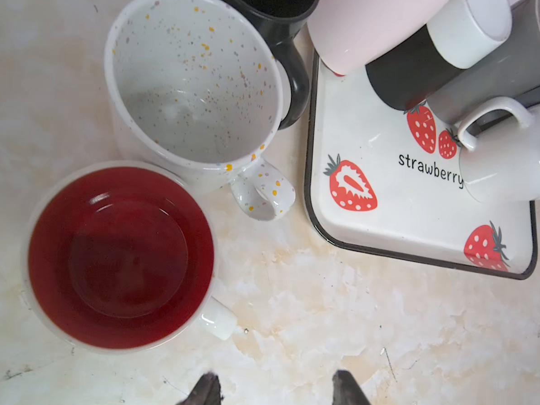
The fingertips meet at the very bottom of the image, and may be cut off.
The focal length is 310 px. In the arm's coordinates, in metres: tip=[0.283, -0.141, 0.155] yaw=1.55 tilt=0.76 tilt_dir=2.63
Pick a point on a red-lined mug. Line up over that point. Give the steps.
Red-lined mug: pixel (118, 258)
Spot straight below the gripper: (189, 330)
Gap right in the image ≈ -0.051 m
Gap up in the image ≈ 0.048 m
Image right, in the arm's axes = (cos(yaw), sin(yaw)) = (cos(1.55), sin(1.55)) = (0.021, 1.000)
Image up, in the arm's axes = (-sin(yaw), cos(yaw)) = (-1.000, 0.021)
Move = gap right · image right + gap up · image up = -0.051 · (0.021, 1.000) + 0.048 · (-1.000, 0.021) = (-0.049, -0.050) m
New position = tip + move = (0.283, -0.141) + (-0.049, -0.050) = (0.234, -0.191) m
Length of the move = √((-0.049)² + (-0.050)²) = 0.070 m
Already lined up (within 0.02 m)? 0.070 ≥ 0.02, so no
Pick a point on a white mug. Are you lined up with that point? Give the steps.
White mug: pixel (523, 160)
Spot straight below the gripper: (189, 330)
Gap right in the image ≈ 0.315 m
Gap up in the image ≈ 0.145 m
Image right, in the arm's axes = (cos(yaw), sin(yaw)) = (cos(1.55), sin(1.55)) = (0.021, 1.000)
Image up, in the arm's axes = (-sin(yaw), cos(yaw)) = (-1.000, 0.021)
Move = gap right · image right + gap up · image up = 0.315 · (0.021, 1.000) + 0.145 · (-1.000, 0.021) = (-0.138, 0.318) m
New position = tip + move = (0.283, -0.141) + (-0.138, 0.318) = (0.145, 0.177) m
Length of the move = √((-0.138)² + 0.318²) = 0.347 m
Lined up (within 0.02 m)? 0.347 ≥ 0.02, so no
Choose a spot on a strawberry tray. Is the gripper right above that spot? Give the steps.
Strawberry tray: pixel (390, 203)
Spot straight below the gripper: (189, 330)
Gap right in the image ≈ 0.202 m
Gap up in the image ≈ 0.107 m
Image right, in the arm's axes = (cos(yaw), sin(yaw)) = (cos(1.55), sin(1.55)) = (0.021, 1.000)
Image up, in the arm's axes = (-sin(yaw), cos(yaw)) = (-1.000, 0.021)
Move = gap right · image right + gap up · image up = 0.202 · (0.021, 1.000) + 0.107 · (-1.000, 0.021) = (-0.103, 0.204) m
New position = tip + move = (0.283, -0.141) + (-0.103, 0.204) = (0.180, 0.063) m
Length of the move = √((-0.103)² + 0.204²) = 0.229 m
Lined up (within 0.02 m)? 0.229 ≥ 0.02, so no
